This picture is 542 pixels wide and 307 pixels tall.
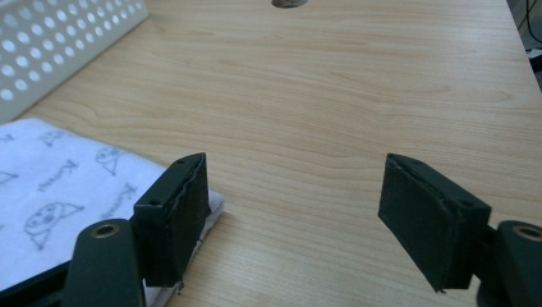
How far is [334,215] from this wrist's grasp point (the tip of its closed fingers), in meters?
0.07

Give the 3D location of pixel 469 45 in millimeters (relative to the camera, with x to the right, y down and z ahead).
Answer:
(189, -102, 262)

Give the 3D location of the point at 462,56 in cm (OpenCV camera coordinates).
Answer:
(17.5, -8.8, 25.1)

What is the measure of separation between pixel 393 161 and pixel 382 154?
0.344ft

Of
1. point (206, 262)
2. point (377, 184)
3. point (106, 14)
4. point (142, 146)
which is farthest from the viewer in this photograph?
point (106, 14)

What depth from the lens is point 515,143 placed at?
7.22 inches

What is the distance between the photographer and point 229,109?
0.24 m

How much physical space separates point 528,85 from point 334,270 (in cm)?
21.9

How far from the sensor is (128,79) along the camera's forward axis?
28.6cm

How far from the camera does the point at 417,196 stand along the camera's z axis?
0.258ft

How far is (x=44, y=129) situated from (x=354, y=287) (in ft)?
0.80

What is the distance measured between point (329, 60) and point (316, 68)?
1.8 cm

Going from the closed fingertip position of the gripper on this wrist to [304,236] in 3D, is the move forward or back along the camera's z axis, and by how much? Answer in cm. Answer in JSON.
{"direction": "forward", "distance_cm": 4.6}

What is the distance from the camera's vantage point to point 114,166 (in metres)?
0.18

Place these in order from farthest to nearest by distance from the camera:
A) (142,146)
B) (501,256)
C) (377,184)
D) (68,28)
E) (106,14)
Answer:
(106,14) > (68,28) > (142,146) > (377,184) > (501,256)

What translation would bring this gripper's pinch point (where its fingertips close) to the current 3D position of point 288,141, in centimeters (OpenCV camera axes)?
(0.4, -1.5, 9.5)

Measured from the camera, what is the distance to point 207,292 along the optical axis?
0.14 metres

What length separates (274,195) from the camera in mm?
178

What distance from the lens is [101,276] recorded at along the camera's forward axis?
0.05m

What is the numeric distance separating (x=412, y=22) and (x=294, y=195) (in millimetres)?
252

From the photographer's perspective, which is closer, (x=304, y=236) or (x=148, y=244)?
(x=148, y=244)

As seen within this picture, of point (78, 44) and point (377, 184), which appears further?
point (78, 44)

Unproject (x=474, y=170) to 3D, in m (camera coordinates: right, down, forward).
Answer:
(0.128, 0.011, 0.173)

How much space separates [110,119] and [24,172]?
3.23 inches

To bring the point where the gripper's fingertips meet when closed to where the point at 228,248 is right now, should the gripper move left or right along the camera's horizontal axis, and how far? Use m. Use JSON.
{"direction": "left", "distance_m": 0.033}

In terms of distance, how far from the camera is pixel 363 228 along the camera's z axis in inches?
6.18

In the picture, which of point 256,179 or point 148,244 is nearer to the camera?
point 148,244
